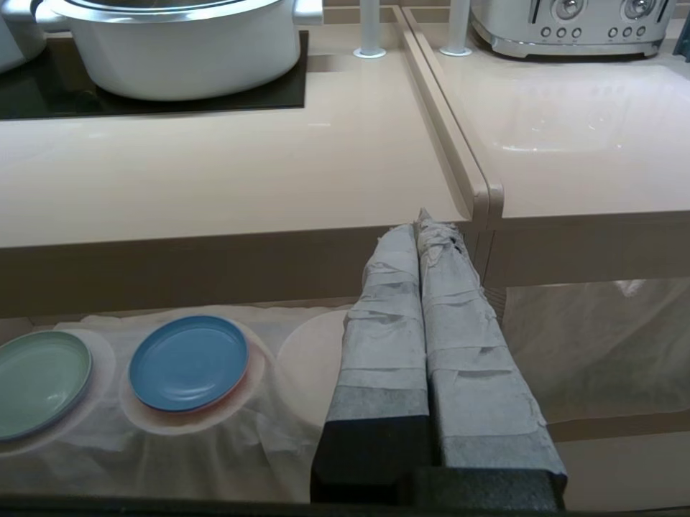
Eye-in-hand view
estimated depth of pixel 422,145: 55.1 cm.
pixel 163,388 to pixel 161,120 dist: 44.6 cm.
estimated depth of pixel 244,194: 48.5 cm.
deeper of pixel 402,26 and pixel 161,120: Pixel 402,26.
